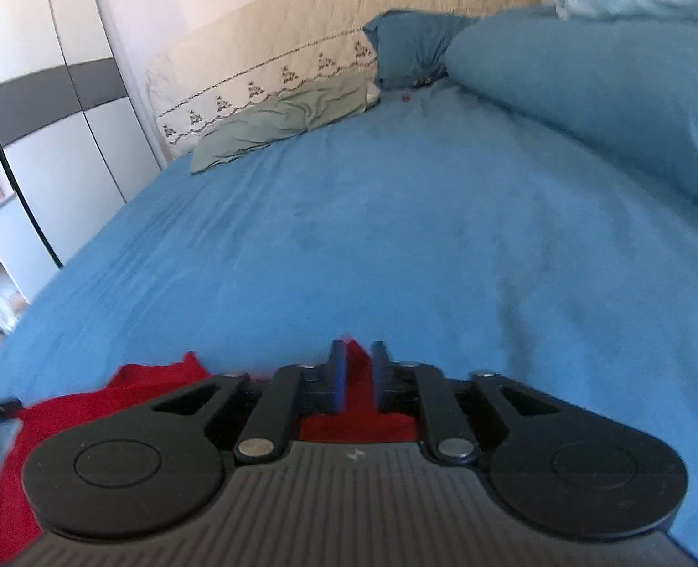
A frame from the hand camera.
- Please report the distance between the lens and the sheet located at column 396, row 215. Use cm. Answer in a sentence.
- The range from the camera to the sheet located at column 396, row 215 is 35 cm.
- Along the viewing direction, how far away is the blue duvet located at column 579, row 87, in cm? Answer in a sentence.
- Seen from the camera, the blue duvet located at column 579, row 87 lies at a depth of 28 cm.
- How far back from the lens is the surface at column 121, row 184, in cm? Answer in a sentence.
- Relative to the camera, the surface at column 121, row 184 sits at a depth of 117 cm.
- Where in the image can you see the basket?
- I'd need a view that shows the basket, and this one doesn't.
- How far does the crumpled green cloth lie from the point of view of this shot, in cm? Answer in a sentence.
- The camera is separated from the crumpled green cloth by 89 cm.
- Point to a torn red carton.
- This image doesn't seem to have a torn red carton in it.
